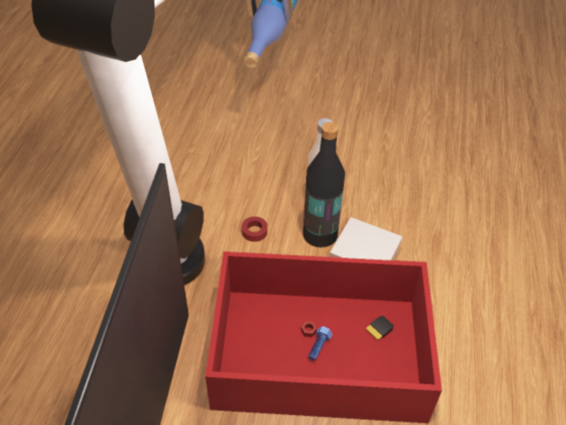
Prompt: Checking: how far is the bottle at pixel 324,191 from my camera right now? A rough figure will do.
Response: About 1.3 metres

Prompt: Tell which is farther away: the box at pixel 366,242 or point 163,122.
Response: Point 163,122

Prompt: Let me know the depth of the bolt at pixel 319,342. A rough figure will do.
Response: About 1.2 metres

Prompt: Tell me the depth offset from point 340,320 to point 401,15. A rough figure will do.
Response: About 0.7 metres

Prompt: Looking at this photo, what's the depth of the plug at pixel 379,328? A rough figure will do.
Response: About 1.3 metres

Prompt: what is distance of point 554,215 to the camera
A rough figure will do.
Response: About 1.5 metres

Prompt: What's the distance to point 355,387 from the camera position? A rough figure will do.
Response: About 1.1 metres

